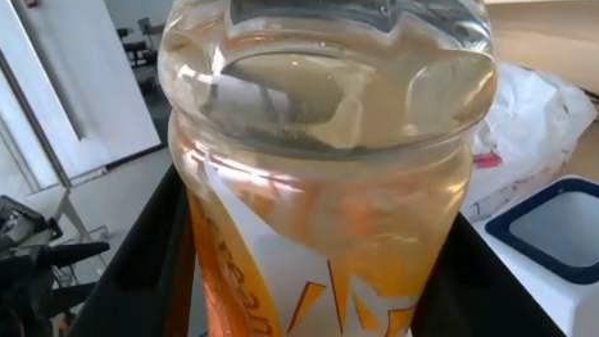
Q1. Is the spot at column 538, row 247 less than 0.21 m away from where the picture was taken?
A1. Nope

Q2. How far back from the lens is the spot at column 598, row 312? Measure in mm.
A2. 287 mm

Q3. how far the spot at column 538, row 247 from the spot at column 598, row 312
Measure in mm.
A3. 53 mm

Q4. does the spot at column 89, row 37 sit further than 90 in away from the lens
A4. Yep

